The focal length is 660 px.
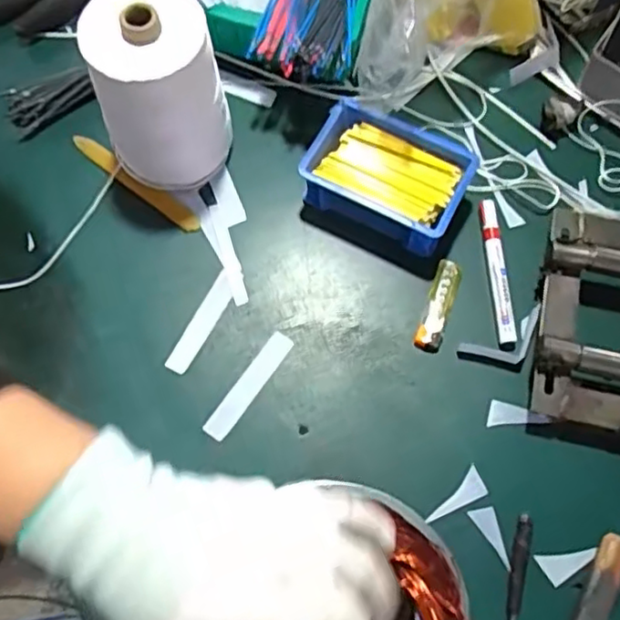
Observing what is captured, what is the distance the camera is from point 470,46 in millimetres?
688

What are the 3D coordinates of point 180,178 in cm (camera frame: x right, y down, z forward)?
(-13.3, -13.5, 67.4)

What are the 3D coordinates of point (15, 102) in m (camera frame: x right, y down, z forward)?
(-0.312, -0.219, 0.693)

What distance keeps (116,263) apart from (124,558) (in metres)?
0.416

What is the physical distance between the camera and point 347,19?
62.5cm

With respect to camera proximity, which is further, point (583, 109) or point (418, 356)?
point (583, 109)

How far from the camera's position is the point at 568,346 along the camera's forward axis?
54.9cm

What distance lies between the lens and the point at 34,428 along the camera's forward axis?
0.964 feet

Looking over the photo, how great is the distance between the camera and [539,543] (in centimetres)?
54.8

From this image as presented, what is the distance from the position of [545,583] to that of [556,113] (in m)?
0.438

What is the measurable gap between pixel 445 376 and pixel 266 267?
0.199 m

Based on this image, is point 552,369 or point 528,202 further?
point 528,202

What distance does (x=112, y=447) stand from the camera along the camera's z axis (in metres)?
0.300

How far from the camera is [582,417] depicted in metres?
0.552

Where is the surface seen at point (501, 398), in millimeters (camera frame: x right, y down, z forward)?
(170, 79, 585)

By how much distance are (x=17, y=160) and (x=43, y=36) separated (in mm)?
154

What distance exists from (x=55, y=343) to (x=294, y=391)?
9.06 inches

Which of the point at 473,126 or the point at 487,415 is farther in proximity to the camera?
the point at 473,126

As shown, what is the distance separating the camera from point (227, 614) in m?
0.274

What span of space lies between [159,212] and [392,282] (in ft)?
0.800

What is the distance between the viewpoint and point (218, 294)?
631mm

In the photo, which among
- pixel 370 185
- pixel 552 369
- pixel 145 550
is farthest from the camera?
pixel 370 185

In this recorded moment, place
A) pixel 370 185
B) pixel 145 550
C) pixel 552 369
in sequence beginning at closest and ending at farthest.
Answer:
pixel 145 550 < pixel 552 369 < pixel 370 185
